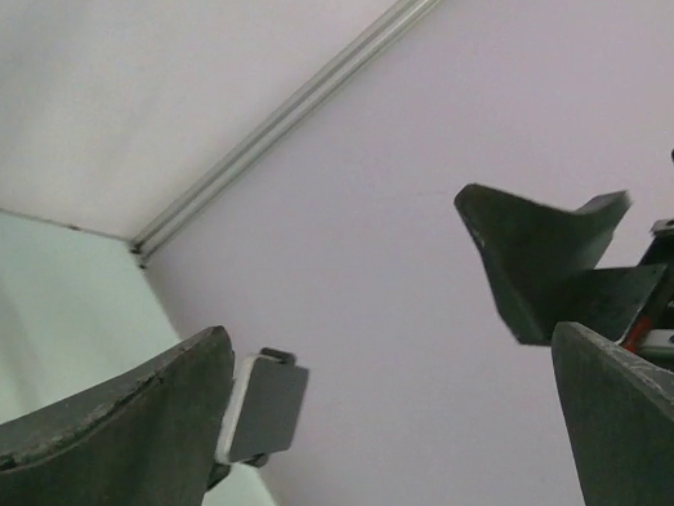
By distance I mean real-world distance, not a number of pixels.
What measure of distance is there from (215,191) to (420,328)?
0.38 meters

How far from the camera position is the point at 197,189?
87.9cm

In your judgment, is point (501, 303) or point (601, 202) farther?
point (601, 202)

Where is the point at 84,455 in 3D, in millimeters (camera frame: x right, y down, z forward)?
(-36, 29, 84)

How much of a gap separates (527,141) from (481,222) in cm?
55.1

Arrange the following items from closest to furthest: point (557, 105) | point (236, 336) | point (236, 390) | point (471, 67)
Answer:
point (236, 390)
point (557, 105)
point (471, 67)
point (236, 336)

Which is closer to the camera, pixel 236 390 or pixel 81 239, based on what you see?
pixel 236 390

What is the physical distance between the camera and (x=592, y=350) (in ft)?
0.38

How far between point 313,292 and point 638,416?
2.364ft

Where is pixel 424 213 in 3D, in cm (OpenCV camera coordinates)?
(12.3, -5.4, 76.2)

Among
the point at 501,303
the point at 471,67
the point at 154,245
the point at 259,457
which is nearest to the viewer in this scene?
the point at 501,303

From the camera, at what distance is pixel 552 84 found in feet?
2.37

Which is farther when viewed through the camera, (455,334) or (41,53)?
(455,334)

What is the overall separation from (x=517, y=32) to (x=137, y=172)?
1.816ft

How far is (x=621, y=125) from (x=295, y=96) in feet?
1.50

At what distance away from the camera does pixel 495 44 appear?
76.1 cm

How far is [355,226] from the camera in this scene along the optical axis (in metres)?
0.80

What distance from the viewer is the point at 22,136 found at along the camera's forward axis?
63.4 cm

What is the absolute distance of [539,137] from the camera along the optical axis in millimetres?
717

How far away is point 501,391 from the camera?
2.251ft

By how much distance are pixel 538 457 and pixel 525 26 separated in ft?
1.89

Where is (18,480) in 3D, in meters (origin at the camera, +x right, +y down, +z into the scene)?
(-0.038, 0.028, 0.070)

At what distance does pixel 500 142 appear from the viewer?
2.415 ft
